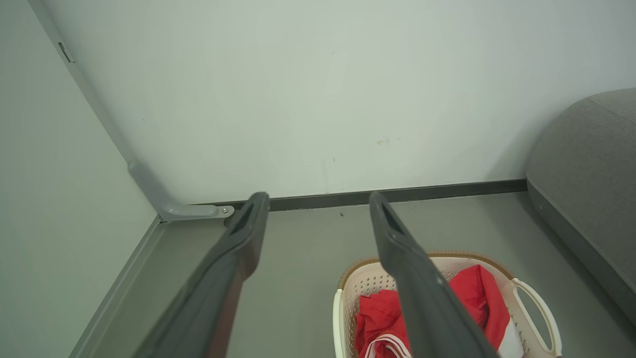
* **deeper object, the spot at <230, 211> vs the spot at <300, 106>:** spot at <230, 211>
* **deeper object, the spot at <433, 192> vs the spot at <62, 163>:** spot at <433, 192>
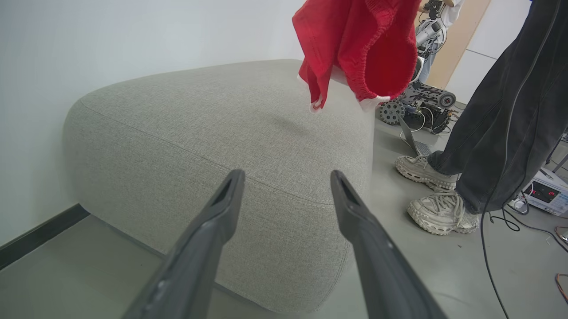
* **deeper object, the spot at <320, 193> vs the spot at <189, 82>:** spot at <189, 82>
* **deeper object, the spot at <285, 137> vs the spot at <335, 238>:** spot at <285, 137>
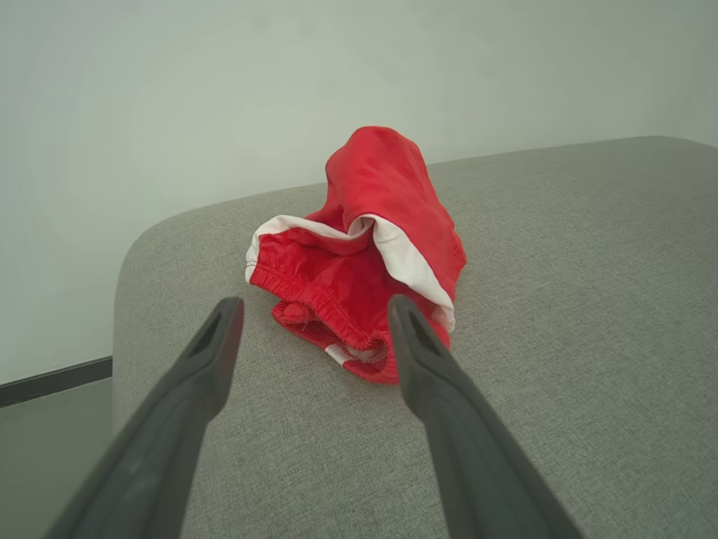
* **deeper object, the spot at <579, 295> vs the spot at <38, 340>:** spot at <38, 340>
* **deeper object, the spot at <387, 114> vs the spot at <391, 429>:** spot at <387, 114>
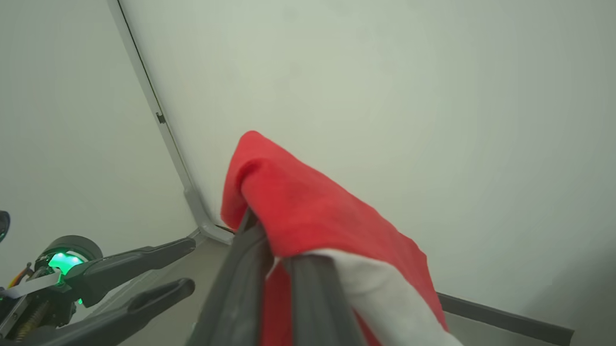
* **deeper object, the spot at <490, 12> vs the spot at <204, 38>:** spot at <204, 38>
* **deeper object, the spot at <229, 40> vs the spot at <415, 182>:** spot at <229, 40>
